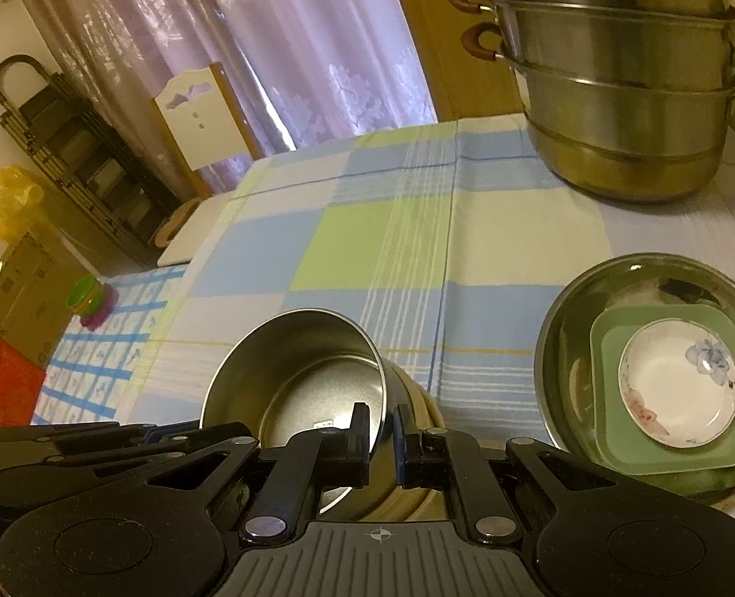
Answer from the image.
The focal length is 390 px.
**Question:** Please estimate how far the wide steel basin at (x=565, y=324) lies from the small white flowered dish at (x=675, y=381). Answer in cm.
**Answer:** Approximately 10.2 cm

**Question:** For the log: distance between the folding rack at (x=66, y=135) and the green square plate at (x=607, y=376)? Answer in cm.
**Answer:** Approximately 239.3 cm

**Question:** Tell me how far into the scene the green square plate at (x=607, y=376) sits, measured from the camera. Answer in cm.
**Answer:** Approximately 25.1 cm

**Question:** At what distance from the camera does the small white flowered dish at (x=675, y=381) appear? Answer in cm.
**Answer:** Approximately 22.2 cm

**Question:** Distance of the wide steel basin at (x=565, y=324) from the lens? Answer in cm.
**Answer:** Approximately 26.7 cm

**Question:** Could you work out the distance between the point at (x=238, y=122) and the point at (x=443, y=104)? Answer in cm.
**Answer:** Approximately 96.8 cm

